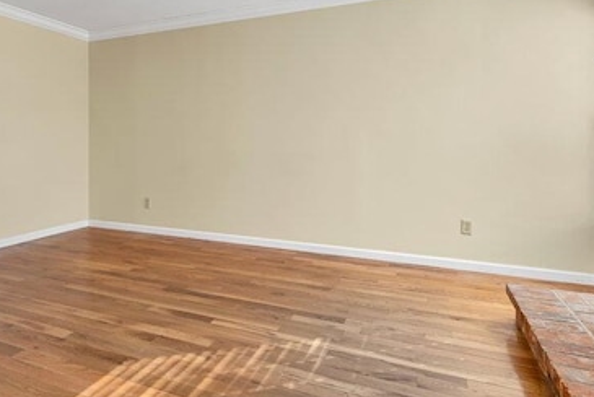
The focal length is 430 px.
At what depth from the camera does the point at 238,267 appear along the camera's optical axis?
3649mm

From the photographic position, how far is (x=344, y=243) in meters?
4.12

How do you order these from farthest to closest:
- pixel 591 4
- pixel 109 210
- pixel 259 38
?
pixel 109 210 > pixel 259 38 > pixel 591 4

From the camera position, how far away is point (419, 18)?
12.1 ft

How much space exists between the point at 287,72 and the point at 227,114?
2.47 feet

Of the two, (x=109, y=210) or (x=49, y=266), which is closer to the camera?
(x=49, y=266)

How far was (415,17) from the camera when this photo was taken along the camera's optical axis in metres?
3.69

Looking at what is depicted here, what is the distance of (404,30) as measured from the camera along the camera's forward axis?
3.73m

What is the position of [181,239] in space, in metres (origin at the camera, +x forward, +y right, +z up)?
(4.53, -1.24, -0.43)

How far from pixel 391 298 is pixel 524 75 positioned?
1.98 m

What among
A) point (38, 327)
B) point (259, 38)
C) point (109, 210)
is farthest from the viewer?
point (109, 210)

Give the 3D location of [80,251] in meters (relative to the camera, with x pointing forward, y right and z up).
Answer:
(3.90, -2.05, -0.50)

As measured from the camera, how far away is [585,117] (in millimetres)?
3440

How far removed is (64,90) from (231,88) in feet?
6.59

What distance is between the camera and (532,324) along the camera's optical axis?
232 centimetres

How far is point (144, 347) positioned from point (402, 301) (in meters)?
1.67

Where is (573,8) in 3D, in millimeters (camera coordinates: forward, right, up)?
(3355, 1972, 1397)

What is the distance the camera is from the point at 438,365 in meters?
2.25

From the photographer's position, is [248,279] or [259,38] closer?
[248,279]

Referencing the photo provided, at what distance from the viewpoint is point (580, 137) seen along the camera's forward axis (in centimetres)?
347

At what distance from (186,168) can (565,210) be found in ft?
10.8

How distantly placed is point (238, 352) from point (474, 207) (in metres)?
2.38
